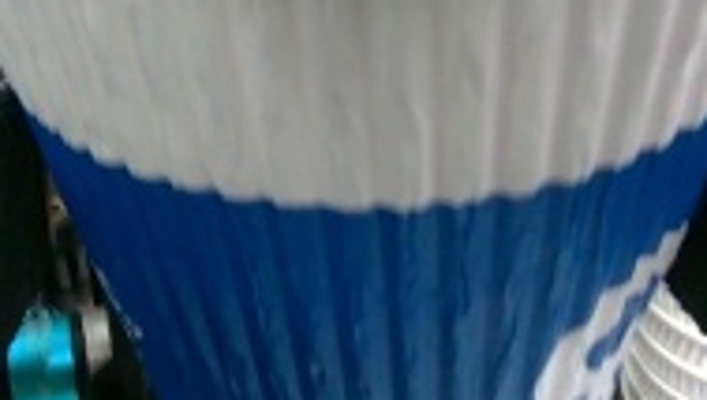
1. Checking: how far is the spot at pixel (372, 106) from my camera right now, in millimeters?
59 millimeters
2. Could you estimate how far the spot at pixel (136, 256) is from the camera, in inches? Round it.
3 inches
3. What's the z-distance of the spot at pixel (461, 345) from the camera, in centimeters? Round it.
8 centimeters
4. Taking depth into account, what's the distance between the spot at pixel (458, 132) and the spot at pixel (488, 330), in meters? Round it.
0.02 meters
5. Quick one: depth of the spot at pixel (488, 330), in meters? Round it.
0.08 meters
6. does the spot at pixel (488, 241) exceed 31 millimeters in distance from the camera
Yes
